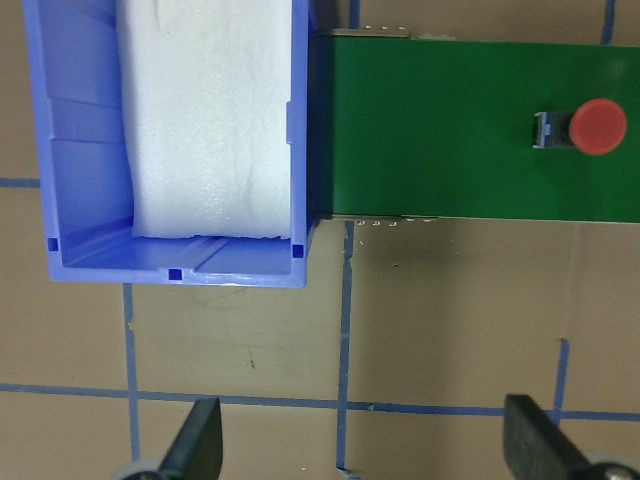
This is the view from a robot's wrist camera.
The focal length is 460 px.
The blue bin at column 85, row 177 lies roughly 0.330 m from the fingertips.
Going by the hand-eye camera, the hand must shift toward the red cap up.
The lateral correction needed for the red cap is to the right.
In the gripper's forward direction, the gap from the tips to the red cap measures 0.192 m.
